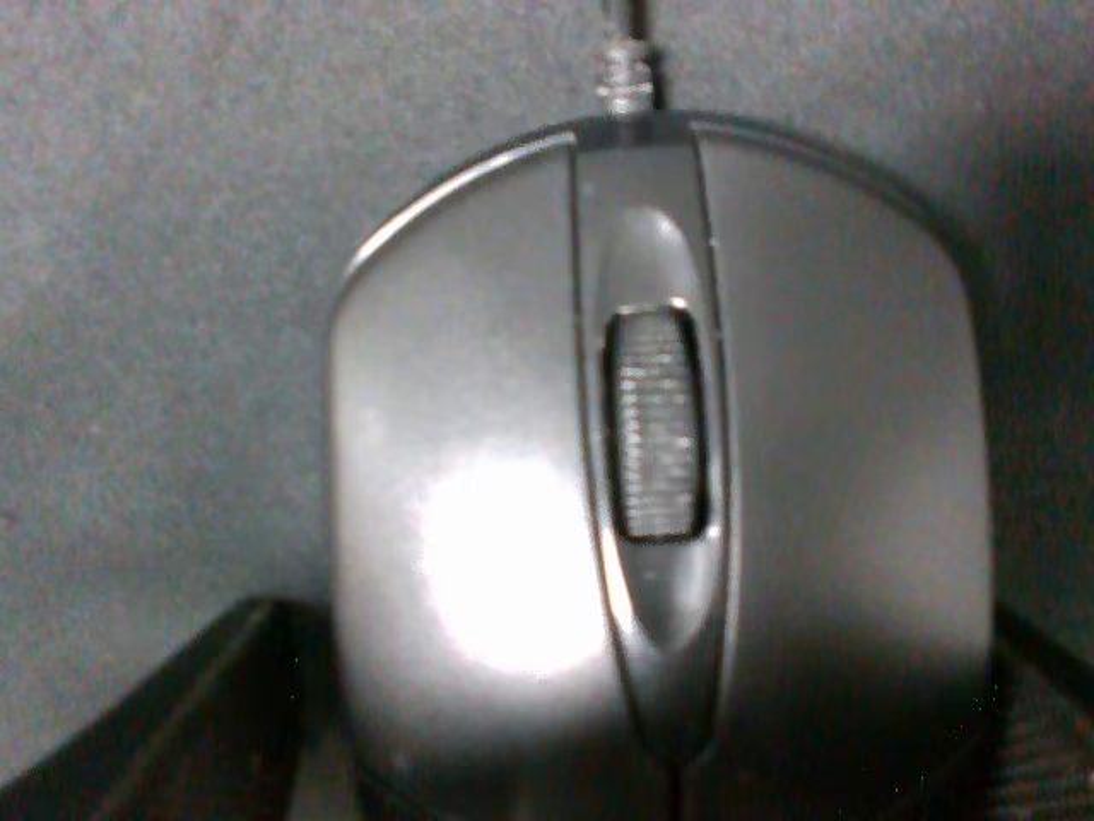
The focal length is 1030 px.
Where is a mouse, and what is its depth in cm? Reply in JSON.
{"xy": [662, 513], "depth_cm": 8.9}
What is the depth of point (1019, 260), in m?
0.109
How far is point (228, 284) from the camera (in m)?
0.109
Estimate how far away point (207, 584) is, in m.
0.121
